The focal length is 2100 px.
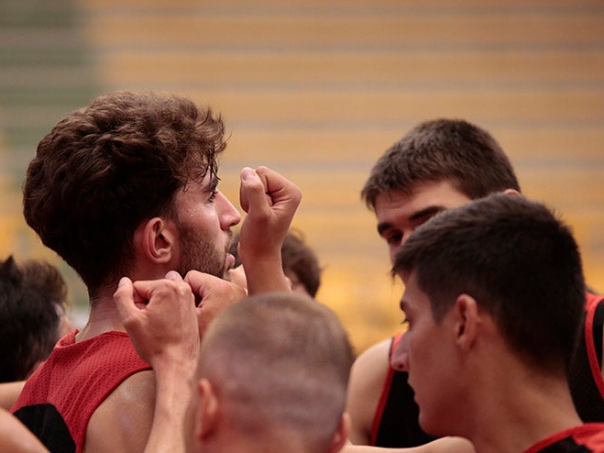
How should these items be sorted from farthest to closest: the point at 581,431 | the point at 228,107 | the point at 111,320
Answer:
1. the point at 228,107
2. the point at 111,320
3. the point at 581,431

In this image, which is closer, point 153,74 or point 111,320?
point 111,320

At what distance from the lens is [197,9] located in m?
21.2

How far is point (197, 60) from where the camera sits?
2057cm

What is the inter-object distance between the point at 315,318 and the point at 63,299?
3.39 metres

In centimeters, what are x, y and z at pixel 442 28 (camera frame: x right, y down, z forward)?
(141, -199, 2117)

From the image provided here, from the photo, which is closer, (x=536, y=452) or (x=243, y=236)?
(x=536, y=452)

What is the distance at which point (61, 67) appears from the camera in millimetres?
20023

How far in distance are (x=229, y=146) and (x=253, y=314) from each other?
53.0 ft

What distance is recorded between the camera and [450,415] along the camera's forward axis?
13.3ft

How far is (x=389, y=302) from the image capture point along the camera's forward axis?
59.6ft

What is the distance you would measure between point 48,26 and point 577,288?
54.5 ft

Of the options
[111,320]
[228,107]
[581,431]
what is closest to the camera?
[581,431]

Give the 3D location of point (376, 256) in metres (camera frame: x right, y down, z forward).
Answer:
(0.67, 0.27, 19.05)

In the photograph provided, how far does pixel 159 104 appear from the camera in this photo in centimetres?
499

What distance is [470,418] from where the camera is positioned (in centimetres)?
406

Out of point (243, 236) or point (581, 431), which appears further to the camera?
point (243, 236)

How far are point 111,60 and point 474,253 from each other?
16.4 meters

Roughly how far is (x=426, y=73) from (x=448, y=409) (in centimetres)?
1677

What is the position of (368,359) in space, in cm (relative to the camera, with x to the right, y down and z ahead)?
(22, 43, 682)

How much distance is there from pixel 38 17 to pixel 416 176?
14112mm

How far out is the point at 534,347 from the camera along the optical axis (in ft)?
13.2

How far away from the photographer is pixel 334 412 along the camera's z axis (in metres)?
3.50
